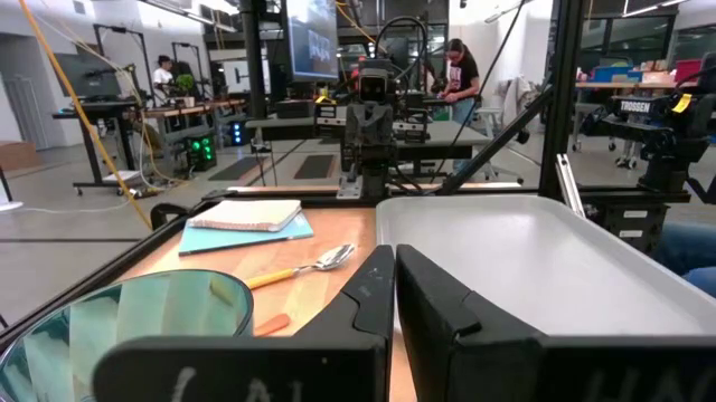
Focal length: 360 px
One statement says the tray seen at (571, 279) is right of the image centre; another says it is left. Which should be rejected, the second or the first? the second
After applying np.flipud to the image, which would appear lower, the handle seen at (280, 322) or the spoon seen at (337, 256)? the spoon
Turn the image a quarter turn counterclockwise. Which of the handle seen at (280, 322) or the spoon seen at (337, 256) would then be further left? the spoon
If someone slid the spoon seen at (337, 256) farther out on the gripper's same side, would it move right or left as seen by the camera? left
